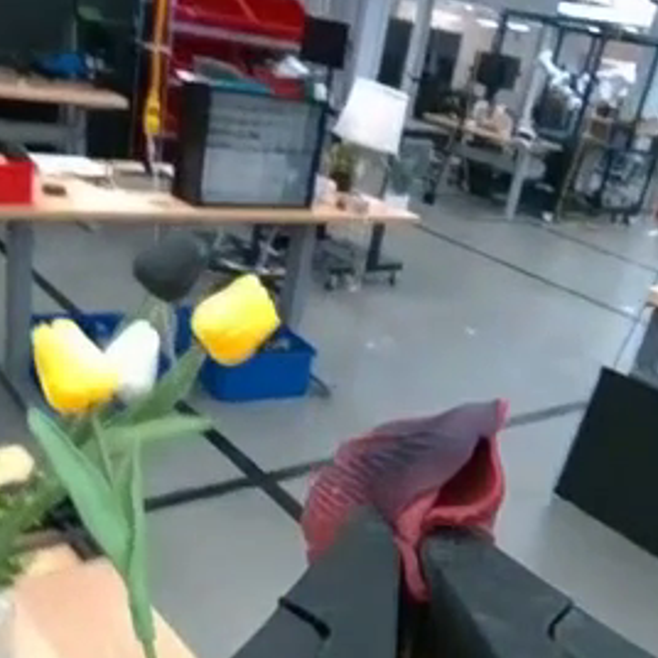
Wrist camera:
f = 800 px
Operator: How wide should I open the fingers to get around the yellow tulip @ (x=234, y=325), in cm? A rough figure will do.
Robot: 5 cm.
